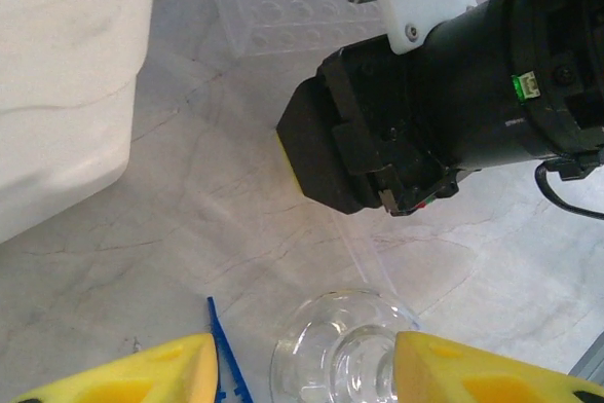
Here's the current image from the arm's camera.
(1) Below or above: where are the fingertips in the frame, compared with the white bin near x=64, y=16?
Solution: below
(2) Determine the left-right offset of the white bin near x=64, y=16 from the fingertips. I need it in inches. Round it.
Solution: 2 to the left
